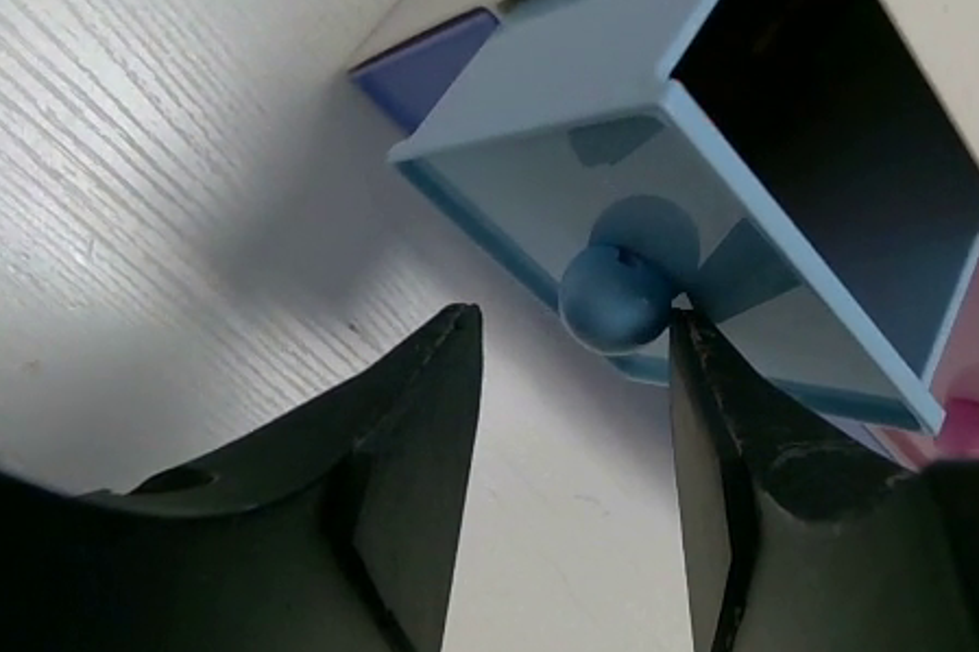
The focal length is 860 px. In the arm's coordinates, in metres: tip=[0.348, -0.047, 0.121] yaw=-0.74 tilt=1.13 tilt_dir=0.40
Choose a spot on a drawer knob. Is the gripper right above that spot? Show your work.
Drawer knob: at (620, 293)
Going straight down, the gripper lands at: (572, 326)
Offset right in the image ≈ 0.000 m
Offset up in the image ≈ 0.006 m
Image right, in the arm's axes = (cos(yaw), sin(yaw)) = (cos(-0.74), sin(-0.74)) = (0.738, -0.674)
Image up, in the arm's axes = (-sin(yaw), cos(yaw)) = (0.674, 0.738)
Move = offset right · image right + offset up · image up = 0.000 · (0.738, -0.674) + 0.006 · (0.674, 0.738) = (0.004, 0.004) m
Goal = tip + move = (0.348, -0.047) + (0.004, 0.004) = (0.352, -0.043) m
Distance to move = √(0.004² + 0.004²) = 0.006 m
Lined up (within 0.02 m)? 0.006 < 0.02, so yes
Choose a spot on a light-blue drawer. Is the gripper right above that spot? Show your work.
Light-blue drawer: at (576, 59)
Going straight down, the gripper lands at: (572, 326)
Offset right in the image ≈ -0.014 m
Offset up in the image ≈ 0.041 m
Image right, in the arm's axes = (cos(yaw), sin(yaw)) = (cos(-0.74), sin(-0.74)) = (0.738, -0.674)
Image up, in the arm's axes = (-sin(yaw), cos(yaw)) = (0.674, 0.738)
Move = offset right · image right + offset up · image up = -0.014 · (0.738, -0.674) + 0.041 · (0.674, 0.738) = (0.017, 0.040) m
Goal = tip + move = (0.348, -0.047) + (0.017, 0.040) = (0.365, -0.007) m
Distance to move = √(0.017² + 0.040²) = 0.043 m
Lined up (within 0.02 m)? 0.043 ≥ 0.02, so no
